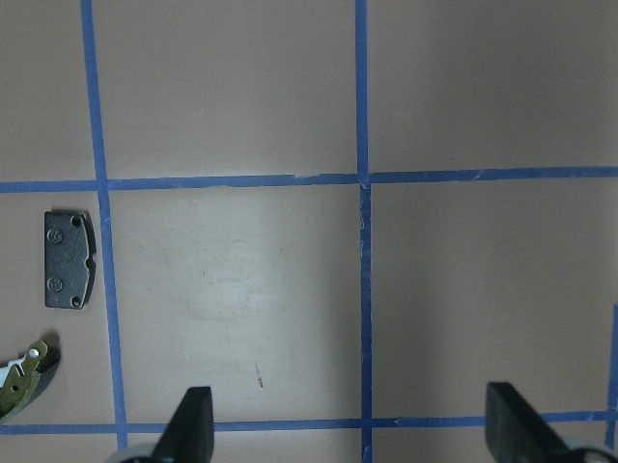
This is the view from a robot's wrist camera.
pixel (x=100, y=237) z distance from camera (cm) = 41.9
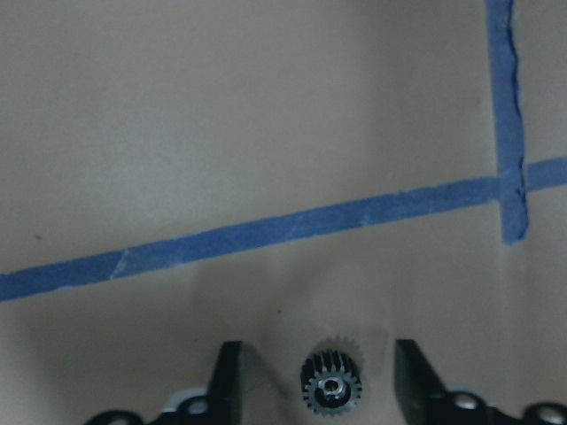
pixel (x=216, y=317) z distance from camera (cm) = 15.4
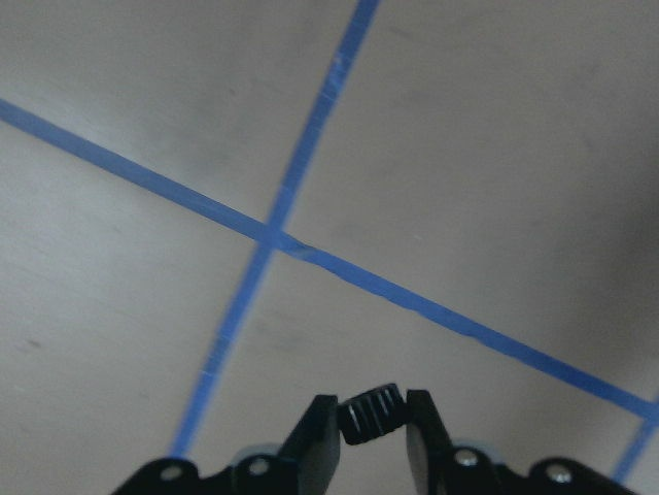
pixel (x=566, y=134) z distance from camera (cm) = 24.9
